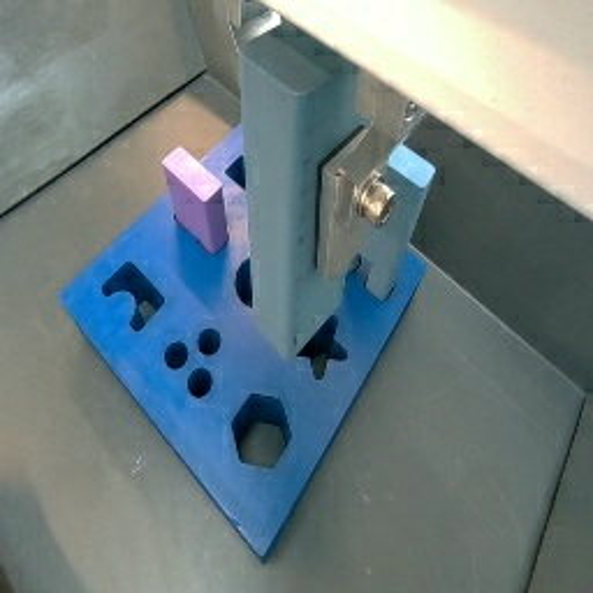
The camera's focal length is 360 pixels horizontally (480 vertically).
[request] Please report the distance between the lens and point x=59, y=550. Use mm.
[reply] 268 millimetres, roughly.
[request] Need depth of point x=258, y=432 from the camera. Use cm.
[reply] 30.7 centimetres.
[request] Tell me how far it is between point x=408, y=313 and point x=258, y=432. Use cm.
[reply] Straight line: 17.4 centimetres.
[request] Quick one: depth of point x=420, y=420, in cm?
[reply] Its depth is about 32.1 centimetres.
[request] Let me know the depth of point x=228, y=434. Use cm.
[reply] Estimated at 25.8 centimetres.
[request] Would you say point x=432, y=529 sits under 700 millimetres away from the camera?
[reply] yes
